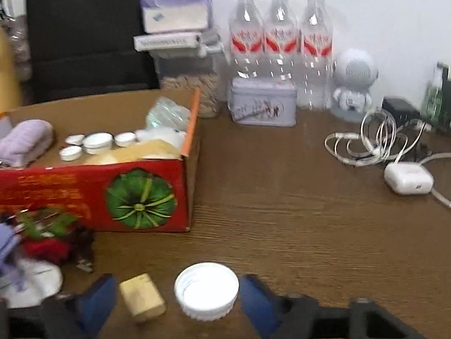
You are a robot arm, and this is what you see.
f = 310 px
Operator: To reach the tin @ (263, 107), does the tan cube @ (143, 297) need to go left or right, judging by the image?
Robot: right
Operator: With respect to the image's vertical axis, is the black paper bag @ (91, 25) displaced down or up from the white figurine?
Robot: up
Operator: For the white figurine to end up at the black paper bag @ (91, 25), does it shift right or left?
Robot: left
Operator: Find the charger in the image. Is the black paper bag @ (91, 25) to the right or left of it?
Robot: left
